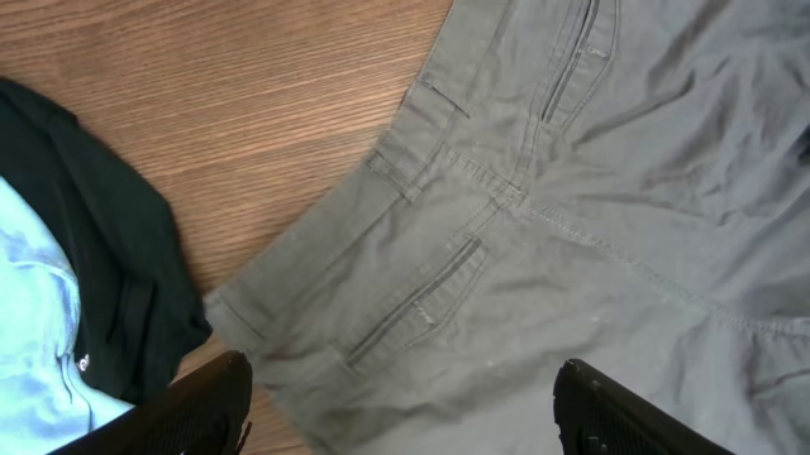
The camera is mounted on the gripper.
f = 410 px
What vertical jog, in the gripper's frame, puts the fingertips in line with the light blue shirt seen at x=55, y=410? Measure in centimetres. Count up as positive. -14.1
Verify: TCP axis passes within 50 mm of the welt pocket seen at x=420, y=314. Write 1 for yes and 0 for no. 0
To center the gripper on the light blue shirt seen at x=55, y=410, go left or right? left
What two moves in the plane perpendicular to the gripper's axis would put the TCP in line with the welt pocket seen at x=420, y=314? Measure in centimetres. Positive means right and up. [1.1, -12.1]
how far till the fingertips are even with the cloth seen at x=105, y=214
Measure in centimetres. 18.5
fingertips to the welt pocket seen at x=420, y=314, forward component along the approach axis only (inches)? 7.0
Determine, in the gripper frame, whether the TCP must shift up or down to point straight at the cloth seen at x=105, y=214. down
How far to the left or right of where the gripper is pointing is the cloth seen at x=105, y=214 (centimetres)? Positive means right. -20.7
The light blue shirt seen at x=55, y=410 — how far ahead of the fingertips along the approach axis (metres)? 0.107
